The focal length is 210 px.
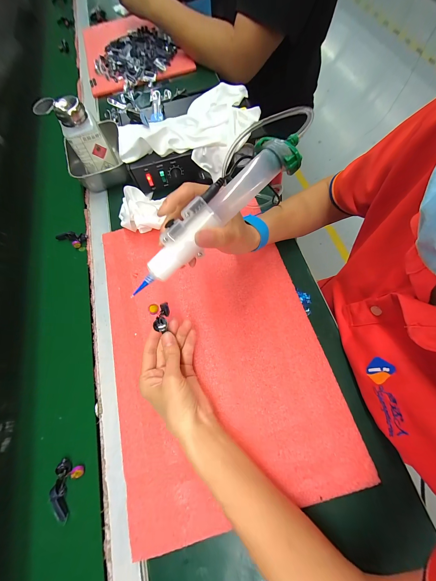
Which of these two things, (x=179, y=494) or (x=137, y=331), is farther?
(x=137, y=331)

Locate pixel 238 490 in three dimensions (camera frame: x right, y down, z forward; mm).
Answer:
(19, 178, 189)

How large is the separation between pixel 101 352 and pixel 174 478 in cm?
18.1

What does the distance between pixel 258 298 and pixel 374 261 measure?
143 millimetres

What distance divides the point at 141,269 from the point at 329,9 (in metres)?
0.851

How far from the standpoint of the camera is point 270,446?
244 mm

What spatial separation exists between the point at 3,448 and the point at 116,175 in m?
0.464

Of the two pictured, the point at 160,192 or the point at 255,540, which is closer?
the point at 255,540

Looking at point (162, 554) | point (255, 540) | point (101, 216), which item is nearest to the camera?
point (255, 540)

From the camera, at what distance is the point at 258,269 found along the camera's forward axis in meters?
0.321

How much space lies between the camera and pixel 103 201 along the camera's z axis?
0.395 metres

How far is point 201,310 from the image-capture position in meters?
0.304

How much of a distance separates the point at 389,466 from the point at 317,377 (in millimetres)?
124

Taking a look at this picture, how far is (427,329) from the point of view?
0.171 metres

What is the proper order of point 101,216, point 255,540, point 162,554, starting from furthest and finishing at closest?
1. point 101,216
2. point 162,554
3. point 255,540

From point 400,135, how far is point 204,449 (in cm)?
37.4

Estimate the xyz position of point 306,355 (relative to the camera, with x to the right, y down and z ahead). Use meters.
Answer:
(0.114, 0.083, 0.275)

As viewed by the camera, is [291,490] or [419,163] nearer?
[419,163]

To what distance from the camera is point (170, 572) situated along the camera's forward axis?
21.4 cm

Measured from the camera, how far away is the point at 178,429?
0.200 meters

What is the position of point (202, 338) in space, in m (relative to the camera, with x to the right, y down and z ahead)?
(-0.021, 0.066, 0.289)

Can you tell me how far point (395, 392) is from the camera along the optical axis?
204 mm

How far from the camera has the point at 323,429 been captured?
0.809ft
